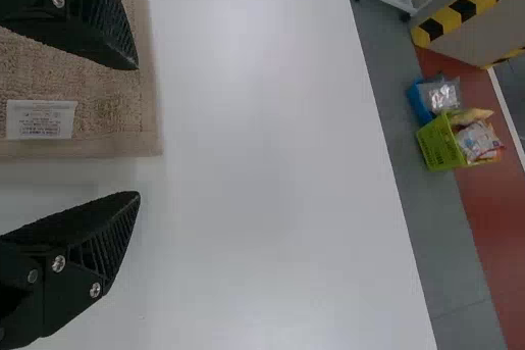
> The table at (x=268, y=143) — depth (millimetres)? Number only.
274
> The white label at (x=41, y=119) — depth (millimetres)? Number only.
191
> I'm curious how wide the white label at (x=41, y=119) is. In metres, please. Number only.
0.019
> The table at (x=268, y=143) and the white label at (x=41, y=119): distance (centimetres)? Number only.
13.5
